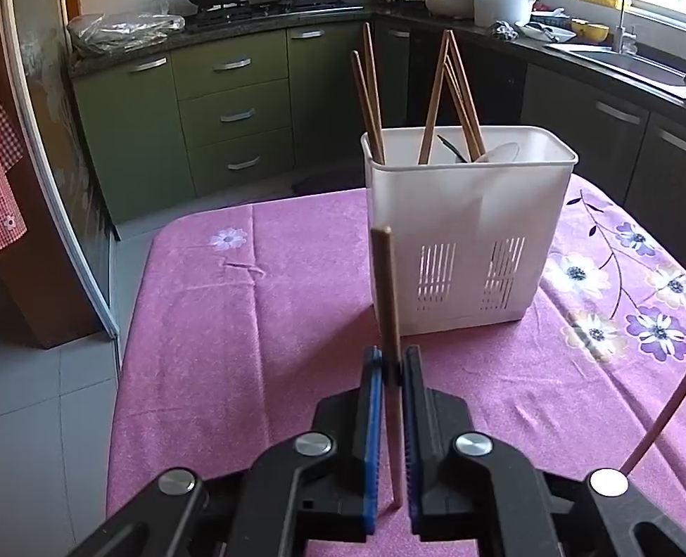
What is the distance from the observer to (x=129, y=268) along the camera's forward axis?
5.295 feet

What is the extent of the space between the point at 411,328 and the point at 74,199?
1.344m

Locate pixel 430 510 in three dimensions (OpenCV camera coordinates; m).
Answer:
(0.015, 0.042, 0.069)

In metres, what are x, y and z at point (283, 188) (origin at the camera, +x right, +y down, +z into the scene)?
(-0.283, -0.414, 1.979)

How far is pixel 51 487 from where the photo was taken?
914 mm

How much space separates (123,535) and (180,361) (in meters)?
0.312

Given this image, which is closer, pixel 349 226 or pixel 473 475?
pixel 473 475

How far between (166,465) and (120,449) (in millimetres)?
43

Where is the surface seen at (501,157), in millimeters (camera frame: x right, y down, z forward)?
(121, -93, 309)

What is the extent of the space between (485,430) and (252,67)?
1666mm

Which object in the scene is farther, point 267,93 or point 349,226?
point 267,93

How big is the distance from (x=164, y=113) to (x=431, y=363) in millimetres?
1602

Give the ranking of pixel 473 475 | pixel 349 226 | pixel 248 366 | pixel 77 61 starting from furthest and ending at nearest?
pixel 77 61
pixel 349 226
pixel 248 366
pixel 473 475

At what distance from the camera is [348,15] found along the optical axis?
158.1 cm

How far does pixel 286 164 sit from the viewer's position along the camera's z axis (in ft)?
6.295

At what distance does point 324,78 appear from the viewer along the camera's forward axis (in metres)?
1.725

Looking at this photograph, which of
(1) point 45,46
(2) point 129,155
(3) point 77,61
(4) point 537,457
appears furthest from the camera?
(2) point 129,155

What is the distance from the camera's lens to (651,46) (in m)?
1.043

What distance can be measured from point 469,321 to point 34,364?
1.537m

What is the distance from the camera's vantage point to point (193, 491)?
0.069 m

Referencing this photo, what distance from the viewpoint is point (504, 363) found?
32.8cm

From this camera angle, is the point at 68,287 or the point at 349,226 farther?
the point at 68,287

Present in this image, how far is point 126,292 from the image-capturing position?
150.9 centimetres
